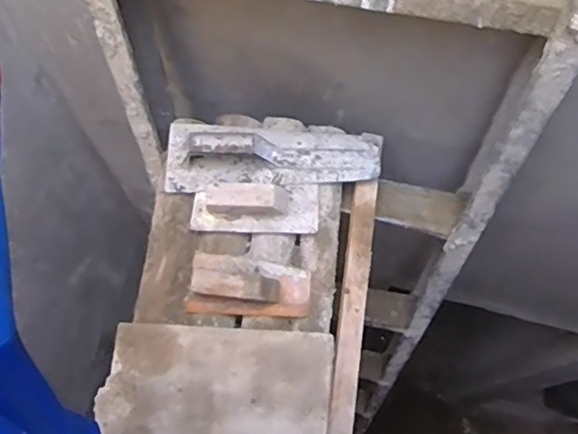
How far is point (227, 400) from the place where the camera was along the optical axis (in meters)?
0.729

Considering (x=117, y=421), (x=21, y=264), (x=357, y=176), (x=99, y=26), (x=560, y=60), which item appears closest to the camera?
(x=560, y=60)

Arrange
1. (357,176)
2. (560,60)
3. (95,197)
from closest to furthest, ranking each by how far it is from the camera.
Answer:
1. (560,60)
2. (357,176)
3. (95,197)

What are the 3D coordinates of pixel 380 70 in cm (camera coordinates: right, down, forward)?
(12.7, -20.4, 80.1)

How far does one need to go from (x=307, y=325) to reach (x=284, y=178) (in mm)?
204

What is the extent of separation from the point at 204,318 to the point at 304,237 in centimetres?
17.7

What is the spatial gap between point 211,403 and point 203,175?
0.305m

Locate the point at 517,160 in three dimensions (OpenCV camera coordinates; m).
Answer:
(0.271, -0.067, 0.680)

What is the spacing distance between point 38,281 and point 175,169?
1.691 ft

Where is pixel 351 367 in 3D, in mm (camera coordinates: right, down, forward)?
(84, 202, 768)

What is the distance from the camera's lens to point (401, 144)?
0.913 metres

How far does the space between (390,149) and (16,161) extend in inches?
24.05

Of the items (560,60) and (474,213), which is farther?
(474,213)

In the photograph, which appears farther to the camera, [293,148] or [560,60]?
[293,148]

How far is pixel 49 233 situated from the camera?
3.743 feet

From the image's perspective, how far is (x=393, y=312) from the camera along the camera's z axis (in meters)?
1.194

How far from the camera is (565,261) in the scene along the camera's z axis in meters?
1.253

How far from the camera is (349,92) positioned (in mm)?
846

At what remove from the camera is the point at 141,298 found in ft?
2.566

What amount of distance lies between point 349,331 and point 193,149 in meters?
0.326

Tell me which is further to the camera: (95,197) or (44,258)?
(95,197)

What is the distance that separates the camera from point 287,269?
2.569 ft

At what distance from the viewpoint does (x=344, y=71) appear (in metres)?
0.813
